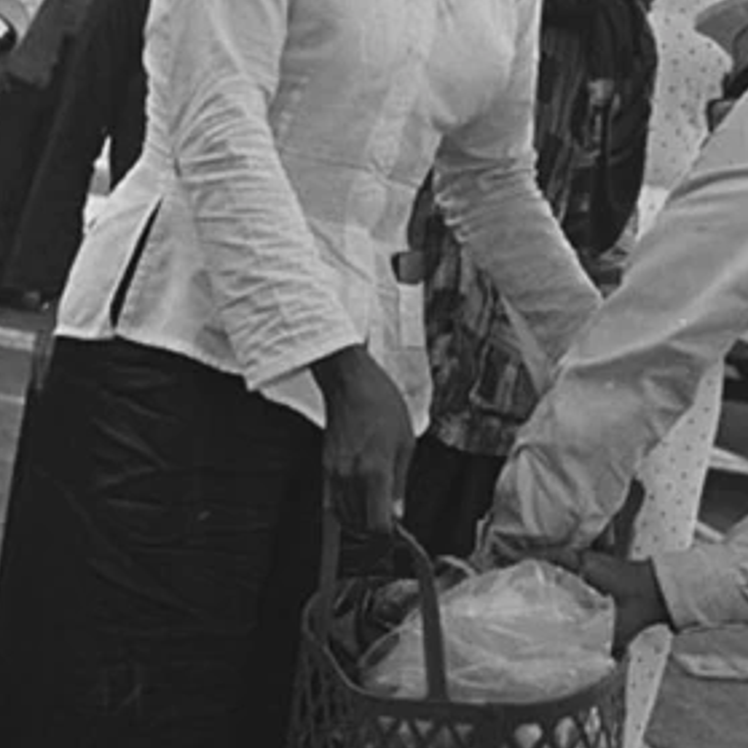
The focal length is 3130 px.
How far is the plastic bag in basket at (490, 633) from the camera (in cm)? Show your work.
Opposite edges: (366, 667), (613, 667)
Real span: about 27.7 cm
Span in the image = 613 - 366 = 247 px
Distance = focal length * real span / span in the image = 3130 * 27.7 / 247 = 351.0 cm
